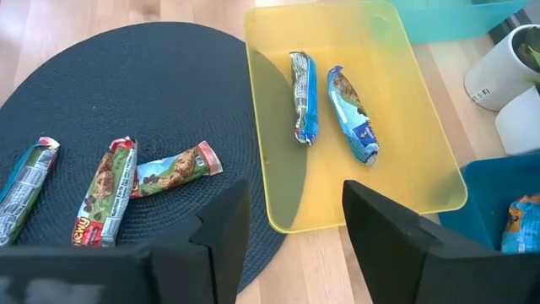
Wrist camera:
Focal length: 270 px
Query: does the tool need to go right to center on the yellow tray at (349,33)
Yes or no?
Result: Yes
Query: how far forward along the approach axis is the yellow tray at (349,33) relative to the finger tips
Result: Approximately 29.9cm.
